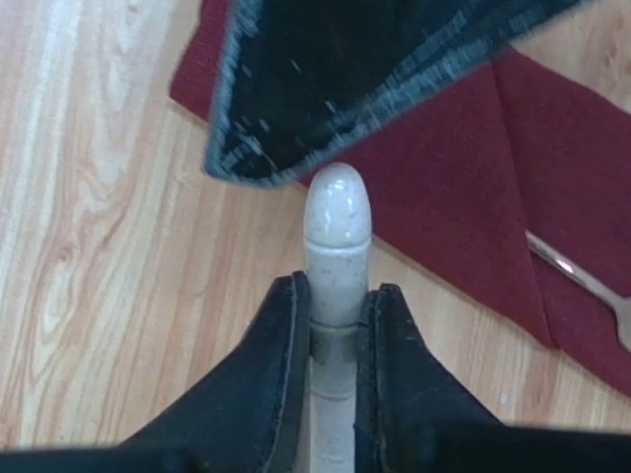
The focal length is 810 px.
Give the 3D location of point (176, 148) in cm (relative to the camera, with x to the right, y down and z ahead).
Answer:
(-4.9, -3.1, 28.7)

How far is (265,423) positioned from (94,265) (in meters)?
0.211

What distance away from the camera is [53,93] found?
0.276 metres

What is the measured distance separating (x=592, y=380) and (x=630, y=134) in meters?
0.105

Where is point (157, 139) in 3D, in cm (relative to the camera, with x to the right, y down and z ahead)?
(-5.6, -3.4, 28.5)

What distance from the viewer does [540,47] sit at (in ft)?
1.050

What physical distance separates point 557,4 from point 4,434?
242 mm

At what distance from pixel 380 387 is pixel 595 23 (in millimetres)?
274

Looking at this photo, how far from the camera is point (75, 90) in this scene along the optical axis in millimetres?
277

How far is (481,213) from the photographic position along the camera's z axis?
29.1 cm

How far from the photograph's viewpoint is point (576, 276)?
12.08 inches

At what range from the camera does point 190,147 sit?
0.947ft

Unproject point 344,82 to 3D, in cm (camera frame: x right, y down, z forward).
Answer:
(0.4, -2.3, 11.7)

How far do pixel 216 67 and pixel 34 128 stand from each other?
6.5 centimetres

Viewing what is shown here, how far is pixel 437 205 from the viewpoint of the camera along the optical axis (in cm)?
28.9

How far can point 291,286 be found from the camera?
14.6 cm

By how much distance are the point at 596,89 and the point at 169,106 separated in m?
0.173

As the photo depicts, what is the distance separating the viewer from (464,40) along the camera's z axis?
0.374 feet
